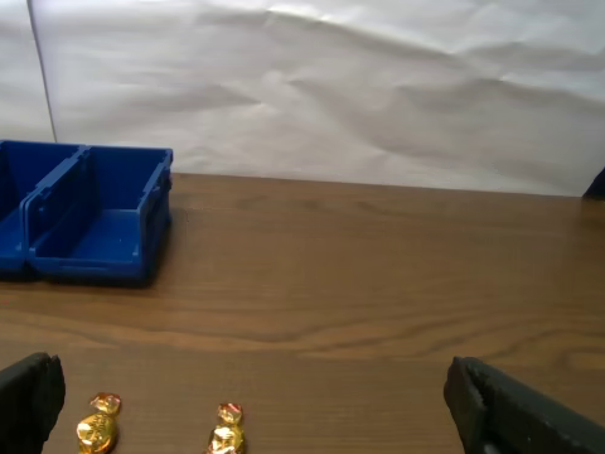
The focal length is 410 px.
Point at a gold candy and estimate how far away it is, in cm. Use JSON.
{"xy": [97, 429], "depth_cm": 24.2}
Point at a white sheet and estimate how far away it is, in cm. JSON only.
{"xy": [441, 93], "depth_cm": 55.5}
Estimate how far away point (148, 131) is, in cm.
57.4
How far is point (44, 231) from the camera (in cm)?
36.5
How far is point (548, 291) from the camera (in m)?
0.413
